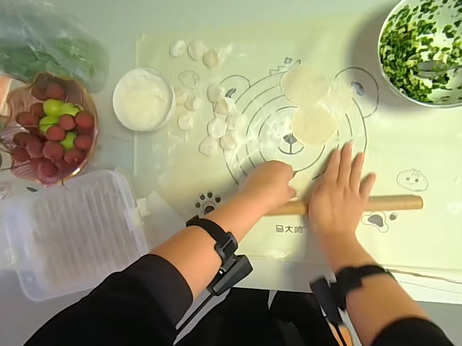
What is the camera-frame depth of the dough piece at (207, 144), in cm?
56.4
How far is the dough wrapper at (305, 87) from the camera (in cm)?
53.0
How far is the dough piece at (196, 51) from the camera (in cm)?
56.8
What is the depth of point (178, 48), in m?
0.568
